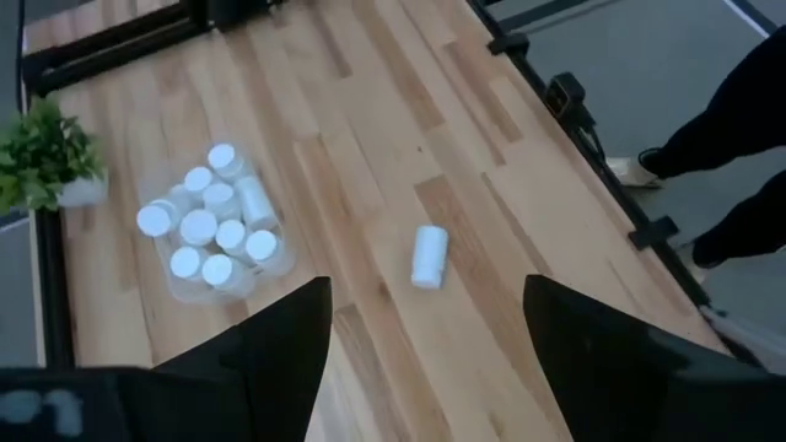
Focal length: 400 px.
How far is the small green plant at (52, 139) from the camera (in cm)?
50.6
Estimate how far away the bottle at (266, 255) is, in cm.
44.6
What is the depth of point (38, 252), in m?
0.54
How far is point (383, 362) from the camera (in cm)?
46.8
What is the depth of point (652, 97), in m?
1.57
